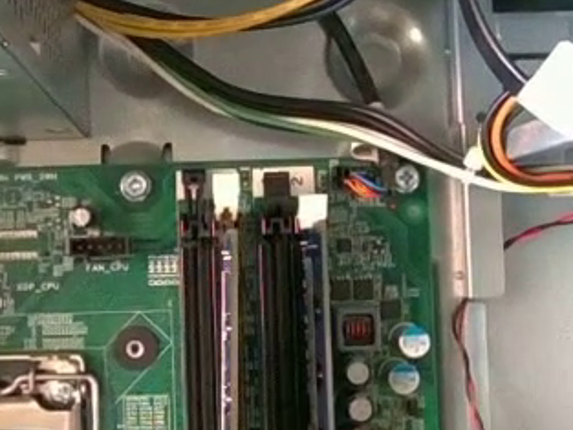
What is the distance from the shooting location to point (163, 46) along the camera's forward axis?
7.29 inches

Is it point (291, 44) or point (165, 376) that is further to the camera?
point (291, 44)

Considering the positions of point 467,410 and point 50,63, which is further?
point 467,410

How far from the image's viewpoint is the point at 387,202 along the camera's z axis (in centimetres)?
20.2

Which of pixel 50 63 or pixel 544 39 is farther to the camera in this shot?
pixel 544 39

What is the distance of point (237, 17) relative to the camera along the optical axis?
0.543 ft

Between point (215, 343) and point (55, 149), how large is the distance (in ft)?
0.232

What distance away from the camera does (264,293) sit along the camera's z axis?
0.186 metres

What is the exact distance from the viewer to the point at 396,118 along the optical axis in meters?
0.215

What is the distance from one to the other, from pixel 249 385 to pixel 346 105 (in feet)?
0.257

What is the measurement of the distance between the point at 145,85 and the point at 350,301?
0.273 ft

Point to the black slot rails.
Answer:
[202, 335]

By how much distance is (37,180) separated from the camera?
19.0 cm

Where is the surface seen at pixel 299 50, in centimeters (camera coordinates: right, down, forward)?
(0.3, -4.7, 21.2)

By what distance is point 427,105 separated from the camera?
0.710 ft

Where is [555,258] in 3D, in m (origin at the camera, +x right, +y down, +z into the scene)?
(0.077, 0.013, 0.222)

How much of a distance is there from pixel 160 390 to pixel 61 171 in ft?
0.213

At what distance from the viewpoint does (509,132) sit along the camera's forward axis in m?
0.180
